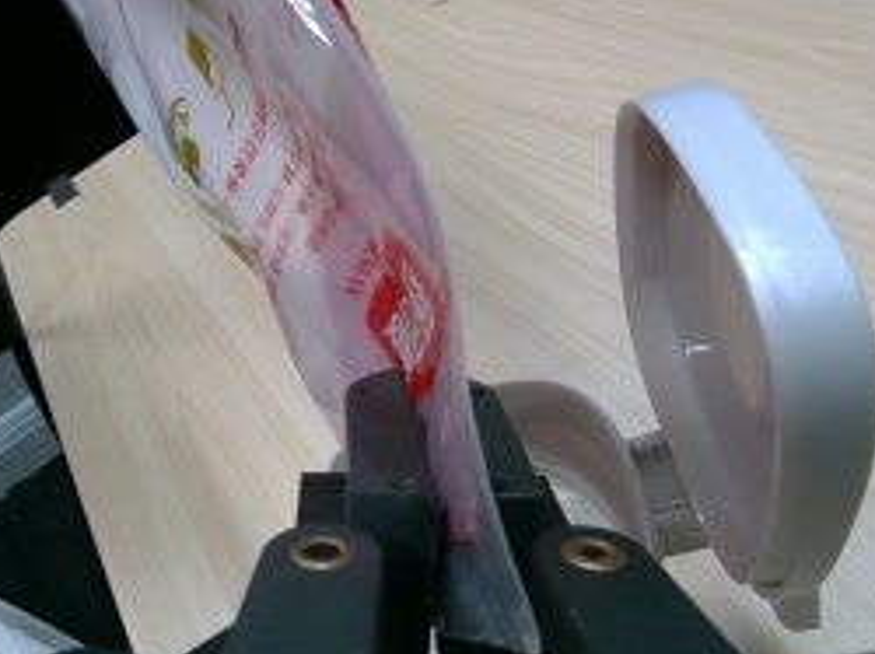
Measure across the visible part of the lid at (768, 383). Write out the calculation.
True size ≈ 7.4 cm
Opposite edges: (672, 93), (829, 564)
Size in the image = √((829 − 672)² + (564 − 93)²) = 496 px
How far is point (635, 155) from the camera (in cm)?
13.9
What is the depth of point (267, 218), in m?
0.132
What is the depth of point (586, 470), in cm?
18.6
